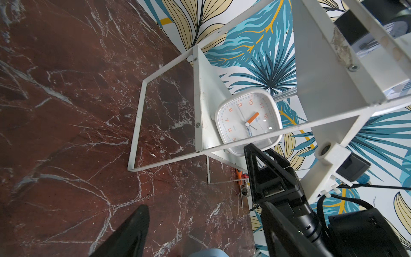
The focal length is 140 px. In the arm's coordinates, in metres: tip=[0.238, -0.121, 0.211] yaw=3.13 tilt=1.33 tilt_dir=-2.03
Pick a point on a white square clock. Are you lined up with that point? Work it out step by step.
White square clock: at (248, 121)
Spot straight below the gripper: (65, 220)
Error right in the image ≈ 0.101 m
Error up in the image ≈ 0.125 m
Image right, in the arm's axes = (cos(yaw), sin(yaw)) = (cos(3.13), sin(3.13)) = (-1.000, 0.012)
Image up, in the arm's axes = (-sin(yaw), cos(yaw)) = (-0.012, -1.000)
Move = error right * image right + error up * image up = 0.101 * (-1.000, 0.012) + 0.125 * (-0.012, -1.000) = (-0.103, -0.124) m
Target = tip + move = (0.238, -0.121) + (-0.103, -0.124) = (0.135, -0.245) m
Length of the move = sqrt((-0.103)^2 + (-0.124)^2) = 0.161 m
Lined up (within 0.02 m)? 0.161 >= 0.02, so no
